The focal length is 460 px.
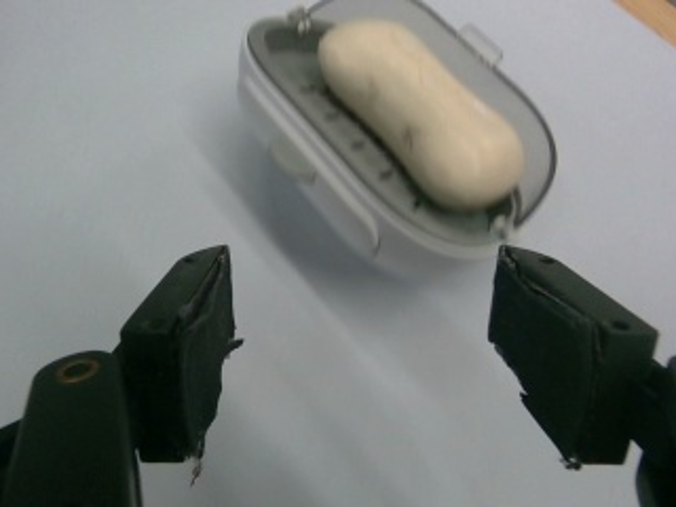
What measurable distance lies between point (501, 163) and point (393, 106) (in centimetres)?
4.1

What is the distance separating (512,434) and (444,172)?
108 millimetres

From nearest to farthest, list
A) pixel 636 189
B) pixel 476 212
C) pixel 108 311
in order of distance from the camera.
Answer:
1. pixel 476 212
2. pixel 108 311
3. pixel 636 189

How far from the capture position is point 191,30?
0.244 meters

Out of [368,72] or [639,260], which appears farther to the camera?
[639,260]

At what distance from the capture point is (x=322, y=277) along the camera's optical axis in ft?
0.653

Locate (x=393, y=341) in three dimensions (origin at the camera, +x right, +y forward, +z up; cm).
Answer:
(2.3, 19.2, -3.6)

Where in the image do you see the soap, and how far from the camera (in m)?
(421, 115), 0.154 m

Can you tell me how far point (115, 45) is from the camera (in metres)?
0.236

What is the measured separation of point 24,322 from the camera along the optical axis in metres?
0.181

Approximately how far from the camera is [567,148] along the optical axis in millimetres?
238

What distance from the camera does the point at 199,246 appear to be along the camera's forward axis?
7.87 inches

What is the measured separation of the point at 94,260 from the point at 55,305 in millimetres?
23

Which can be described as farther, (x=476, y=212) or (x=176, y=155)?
(x=176, y=155)

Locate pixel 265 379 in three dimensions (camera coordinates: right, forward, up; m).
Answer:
(-0.029, 0.182, -0.050)

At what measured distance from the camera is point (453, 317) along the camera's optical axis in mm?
198

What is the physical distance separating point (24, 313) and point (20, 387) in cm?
2.9

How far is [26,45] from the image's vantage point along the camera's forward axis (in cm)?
23.0
